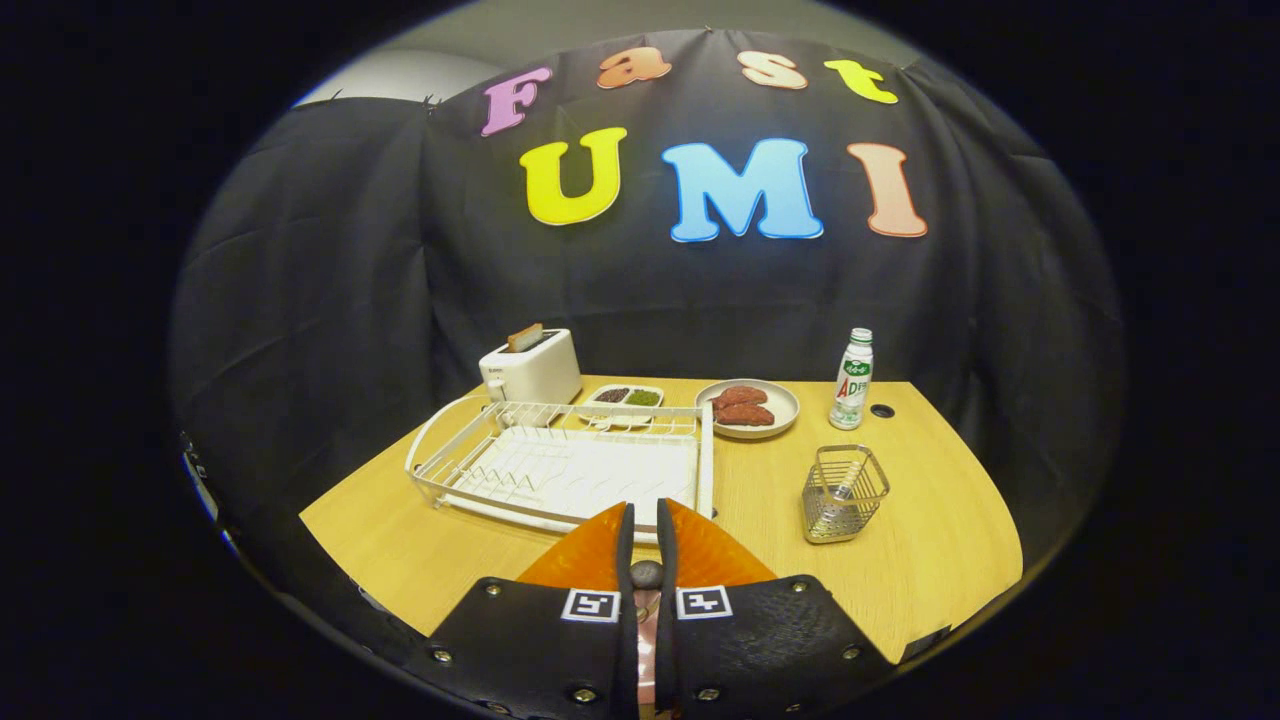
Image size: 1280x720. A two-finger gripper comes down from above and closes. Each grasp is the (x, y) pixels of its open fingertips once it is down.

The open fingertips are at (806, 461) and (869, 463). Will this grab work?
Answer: Yes

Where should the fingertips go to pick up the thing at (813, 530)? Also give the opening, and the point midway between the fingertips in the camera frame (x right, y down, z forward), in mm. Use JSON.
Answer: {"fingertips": [[807, 465], [872, 467]], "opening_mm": 90, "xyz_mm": [239, 134, 343]}

